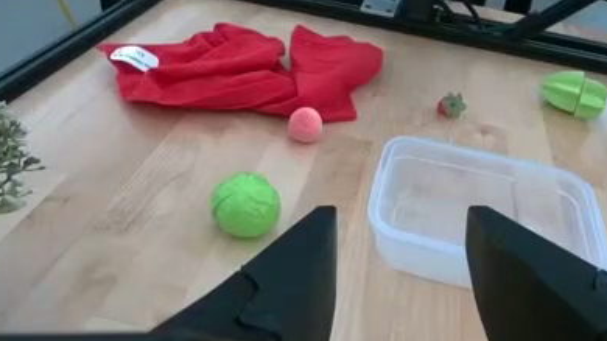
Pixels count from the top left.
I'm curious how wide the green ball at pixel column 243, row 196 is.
I'd put it at 0.049 m.

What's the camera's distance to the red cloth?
Roughly 0.533 m.

